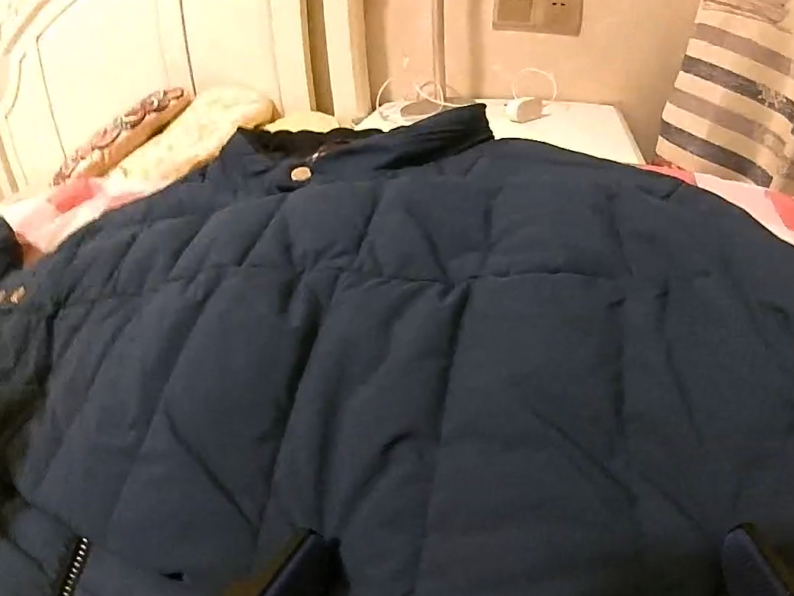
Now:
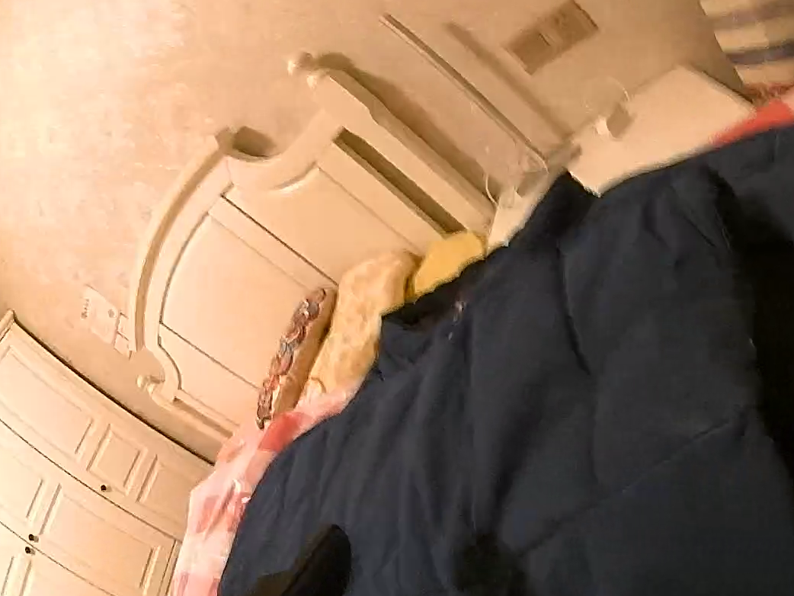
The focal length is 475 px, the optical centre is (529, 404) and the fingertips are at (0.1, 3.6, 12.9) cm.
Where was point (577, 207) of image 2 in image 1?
[468, 136]
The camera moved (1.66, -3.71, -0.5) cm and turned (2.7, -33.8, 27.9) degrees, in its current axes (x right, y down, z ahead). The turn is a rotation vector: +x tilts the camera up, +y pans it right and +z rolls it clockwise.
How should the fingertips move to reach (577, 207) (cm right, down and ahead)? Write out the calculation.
In image 1: (468, 136)
Lens distortion: too large to triangulate
Depth ≈ 24.4 cm
Right of the camera ≈ 2.6 cm
Down from the camera ≈ -10.8 cm
Offset = (right, down, depth) - fingertips = (2.6, -10.8, 24.4) - (0.1, 3.6, 12.9) = (2.5, -14.4, 11.5) cm
Would closing now pinch that exact spot? no
